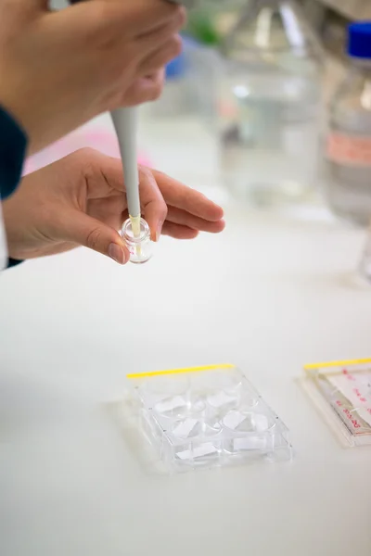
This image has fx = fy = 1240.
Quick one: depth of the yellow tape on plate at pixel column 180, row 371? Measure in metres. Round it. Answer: 0.92 m.
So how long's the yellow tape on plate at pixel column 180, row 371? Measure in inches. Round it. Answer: 3 in.
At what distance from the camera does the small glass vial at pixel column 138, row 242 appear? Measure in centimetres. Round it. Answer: 88 cm.
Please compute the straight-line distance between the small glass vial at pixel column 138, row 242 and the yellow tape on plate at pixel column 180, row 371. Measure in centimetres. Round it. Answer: 11 cm.
